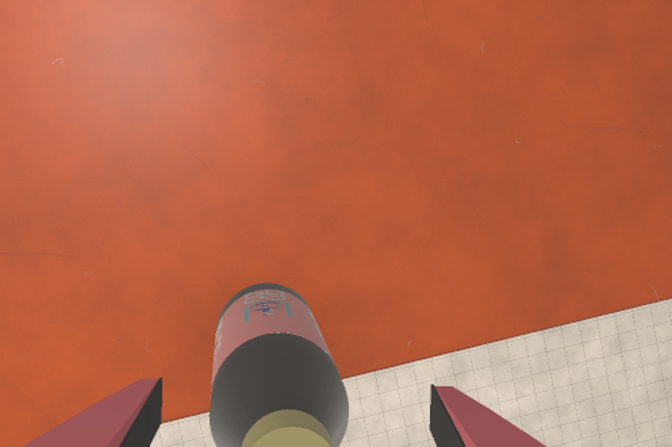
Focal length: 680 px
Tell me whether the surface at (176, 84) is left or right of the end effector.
Left
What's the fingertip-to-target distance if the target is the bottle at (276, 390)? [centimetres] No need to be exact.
About 7 cm
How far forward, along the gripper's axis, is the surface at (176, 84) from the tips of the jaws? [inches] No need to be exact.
About 7 in
